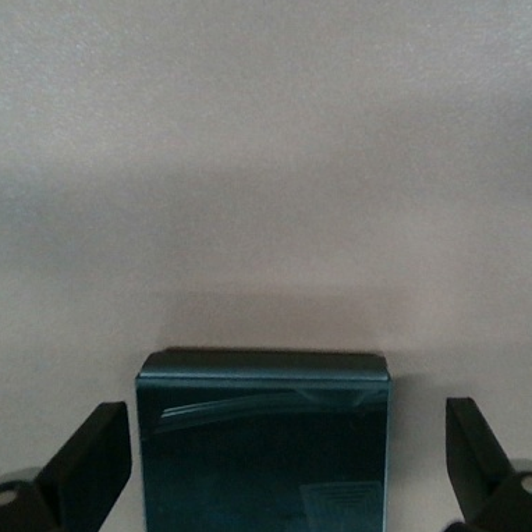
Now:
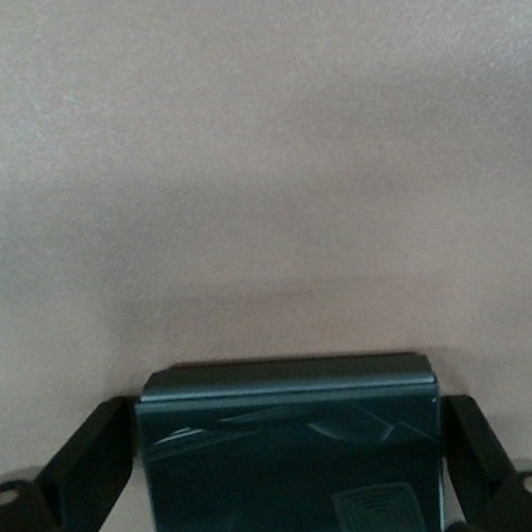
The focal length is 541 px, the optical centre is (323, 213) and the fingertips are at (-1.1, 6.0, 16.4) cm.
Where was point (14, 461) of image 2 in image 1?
[23, 419]
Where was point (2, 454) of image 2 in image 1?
[13, 412]
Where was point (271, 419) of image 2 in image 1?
[251, 406]
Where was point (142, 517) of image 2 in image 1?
[134, 486]
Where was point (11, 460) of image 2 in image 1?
[22, 419]
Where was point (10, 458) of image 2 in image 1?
[21, 417]
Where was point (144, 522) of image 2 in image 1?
[135, 491]
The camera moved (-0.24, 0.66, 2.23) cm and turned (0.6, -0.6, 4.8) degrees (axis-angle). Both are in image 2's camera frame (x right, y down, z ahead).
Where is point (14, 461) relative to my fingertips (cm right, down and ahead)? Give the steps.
Match in image 1: (23, 419)
Lens distortion: small
Without the rotation = (23, 419) rotated by (-0.6, 0.6, -4.8) degrees = (48, 449)
Shift in x = 48 - 14 = 34 px
Pixels from centre = 48 - 323 = -275 px
Depth = (focal length * move right - pixels from centre * move ahead) / shift = (541 * (-0.24) - (-275) * 2.23) / 34 = (-129.84 - (-613.25)) / 34 = 483.41 / 34 = 14.2 cm
Right of the camera = (x - centre x) * depth / focal length = (14 - 323) * 14.2 / 541 = -8.1 cm
Down from the camera = (y - centre y) * depth / focal length = (461 - 213) * 14.2 / 541 = 6.5 cm
From the fingertips = (right, down, depth) - fingertips = (-8.1, 6.5, 14.2) - (-1.1, 6.0, 16.4) = (-7.0, 0.5, -2.2) cm
Between the fingers? no
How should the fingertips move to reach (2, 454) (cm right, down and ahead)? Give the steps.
Match in image 1: (13, 412)
Lens distortion: small
Without the rotation = (13, 412) rotated by (-0.6, 0.6, -4.8) degrees = (37, 442)
Shift in x = 37 - 2 = 35 px
Pixels from centre = 37 - 323 = -286 px
Depth = (focal length * move right - pixels from centre * move ahead) / shift = (541 * (-0.24) - (-286) * 2.23) / 35 = (-129.84 - (-637.78)) / 35 = 507.94 / 35 = 14.5 cm
Right of the camera = (x - centre x) * depth / focal length = (2 - 323) * 14.5 / 541 = -8.6 cm
Down from the camera = (y - centre y) * depth / focal length = (454 - 213) * 14.5 / 541 = 6.5 cm
From the fingertips = (right, down, depth) - fingertips = (-8.6, 6.5, 14.5) - (-1.1, 6.0, 16.4) = (-7.5, 0.5, -1.9) cm
Between the fingers? no
